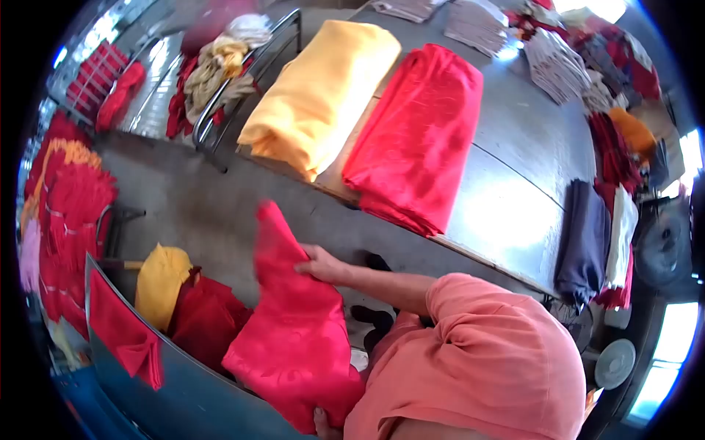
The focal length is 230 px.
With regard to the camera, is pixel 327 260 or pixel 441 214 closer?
pixel 327 260

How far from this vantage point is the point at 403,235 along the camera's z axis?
1282mm

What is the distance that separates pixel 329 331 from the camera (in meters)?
0.35

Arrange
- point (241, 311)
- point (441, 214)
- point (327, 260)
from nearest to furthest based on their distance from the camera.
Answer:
1. point (327, 260)
2. point (441, 214)
3. point (241, 311)

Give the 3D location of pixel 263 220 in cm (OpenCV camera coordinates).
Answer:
(-23.0, -0.9, 49.7)

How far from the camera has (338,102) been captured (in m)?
0.51

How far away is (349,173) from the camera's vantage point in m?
0.57

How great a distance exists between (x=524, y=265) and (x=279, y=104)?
3.022ft

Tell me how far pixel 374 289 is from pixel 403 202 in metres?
0.25

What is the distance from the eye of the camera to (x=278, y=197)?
131.2 centimetres

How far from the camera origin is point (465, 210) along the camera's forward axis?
2.135 feet

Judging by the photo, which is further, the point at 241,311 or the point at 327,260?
the point at 241,311

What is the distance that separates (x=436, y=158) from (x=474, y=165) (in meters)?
0.20

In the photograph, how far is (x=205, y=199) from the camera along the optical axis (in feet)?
4.00

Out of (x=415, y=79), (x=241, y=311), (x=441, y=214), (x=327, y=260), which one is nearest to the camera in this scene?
(x=327, y=260)

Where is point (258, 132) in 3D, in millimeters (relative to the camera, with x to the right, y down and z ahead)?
(-259, -228, 487)

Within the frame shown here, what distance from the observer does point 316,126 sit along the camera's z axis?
49.6 cm

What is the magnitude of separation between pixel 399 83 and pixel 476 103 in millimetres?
283

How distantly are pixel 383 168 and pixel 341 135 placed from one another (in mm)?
141

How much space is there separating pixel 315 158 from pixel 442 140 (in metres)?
0.36

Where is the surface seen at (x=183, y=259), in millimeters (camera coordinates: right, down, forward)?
(-998, 194, 961)

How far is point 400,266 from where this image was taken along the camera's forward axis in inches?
51.93

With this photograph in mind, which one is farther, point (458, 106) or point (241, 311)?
point (241, 311)
